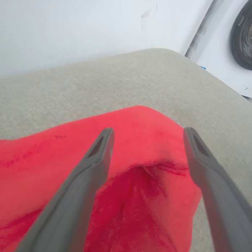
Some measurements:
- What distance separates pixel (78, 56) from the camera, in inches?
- That's 22.0 inches.
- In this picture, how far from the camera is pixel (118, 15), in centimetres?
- Approximately 54.6 centimetres.
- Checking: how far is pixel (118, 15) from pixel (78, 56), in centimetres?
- About 18.0 centimetres, straight-line.
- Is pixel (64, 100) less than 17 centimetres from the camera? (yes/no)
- no
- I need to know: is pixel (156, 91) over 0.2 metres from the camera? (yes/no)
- yes
